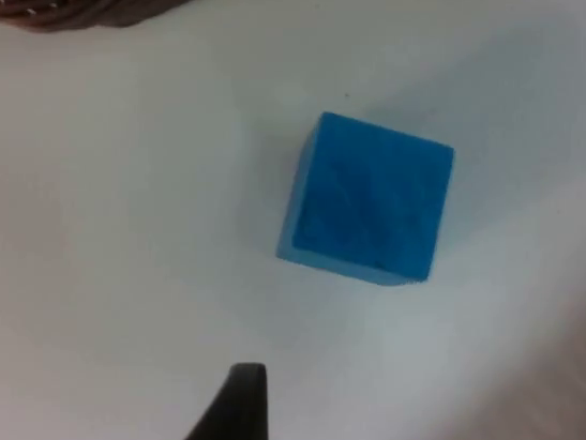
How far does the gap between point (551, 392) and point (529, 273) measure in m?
0.050

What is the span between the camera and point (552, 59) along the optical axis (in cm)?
30.2

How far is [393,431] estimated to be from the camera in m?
0.266

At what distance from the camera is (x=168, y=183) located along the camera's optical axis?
27.2 cm

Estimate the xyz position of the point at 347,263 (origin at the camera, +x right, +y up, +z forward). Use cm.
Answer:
(1.9, -1.6, 23.4)

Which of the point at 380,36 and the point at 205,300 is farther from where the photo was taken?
the point at 380,36

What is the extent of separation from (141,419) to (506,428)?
14.7 centimetres

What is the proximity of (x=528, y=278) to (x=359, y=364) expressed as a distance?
0.082 metres

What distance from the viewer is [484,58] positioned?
0.978 feet

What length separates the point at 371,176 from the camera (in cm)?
23.3

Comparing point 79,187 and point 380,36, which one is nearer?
point 79,187

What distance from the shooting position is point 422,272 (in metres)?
0.229

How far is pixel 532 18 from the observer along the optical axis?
0.304m

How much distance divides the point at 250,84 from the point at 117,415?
0.479ft

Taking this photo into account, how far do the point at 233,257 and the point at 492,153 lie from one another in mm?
123

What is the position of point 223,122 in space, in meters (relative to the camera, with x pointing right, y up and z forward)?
(-0.030, 0.041, 0.279)

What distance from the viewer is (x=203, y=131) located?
0.277m

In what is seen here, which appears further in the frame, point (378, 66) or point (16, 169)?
point (378, 66)

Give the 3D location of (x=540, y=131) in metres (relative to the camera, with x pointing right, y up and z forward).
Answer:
(0.110, 0.039, 0.296)

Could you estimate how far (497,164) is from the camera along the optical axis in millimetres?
291

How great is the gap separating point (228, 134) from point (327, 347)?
0.322 feet
